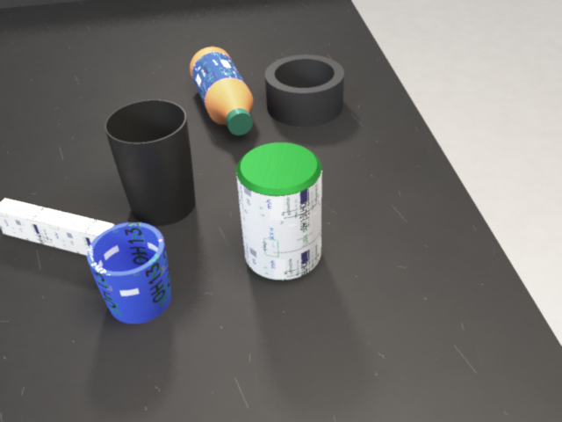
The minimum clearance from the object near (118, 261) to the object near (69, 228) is 3.1 cm.
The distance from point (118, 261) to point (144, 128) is 15.6 cm.
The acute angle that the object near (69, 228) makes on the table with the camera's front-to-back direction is 68°.
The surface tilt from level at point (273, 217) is 90°.
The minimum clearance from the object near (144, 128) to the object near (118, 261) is 6.4 cm.
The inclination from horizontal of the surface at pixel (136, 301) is 86°.
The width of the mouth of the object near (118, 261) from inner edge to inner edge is 5.6 cm.
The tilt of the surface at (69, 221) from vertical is 90°.
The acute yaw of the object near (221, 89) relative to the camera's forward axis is 16°.
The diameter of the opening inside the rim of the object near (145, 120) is 7.6 cm.
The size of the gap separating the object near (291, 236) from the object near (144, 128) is 7.7 cm.
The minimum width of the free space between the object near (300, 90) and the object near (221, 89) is 2.2 cm.
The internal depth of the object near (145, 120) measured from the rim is 10.5 cm.
